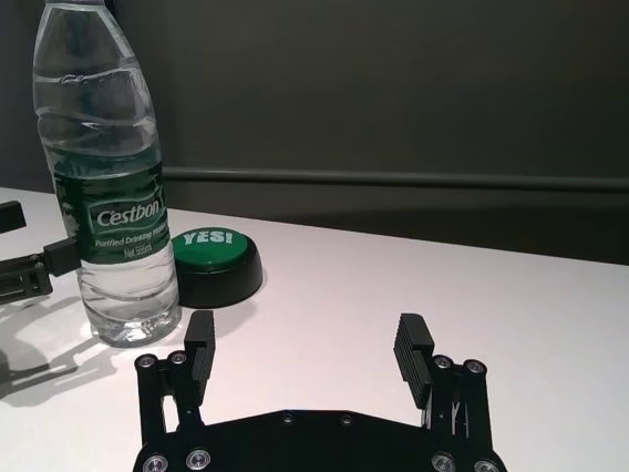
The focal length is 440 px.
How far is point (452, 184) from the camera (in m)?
0.76
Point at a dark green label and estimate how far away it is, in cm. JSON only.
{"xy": [115, 215], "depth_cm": 23.7}
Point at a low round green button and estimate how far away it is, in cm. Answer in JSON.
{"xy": [209, 248], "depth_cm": 33.1}
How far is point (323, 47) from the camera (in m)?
0.76
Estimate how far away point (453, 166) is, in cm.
83.0
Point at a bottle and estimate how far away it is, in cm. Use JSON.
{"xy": [91, 93], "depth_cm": 20.5}
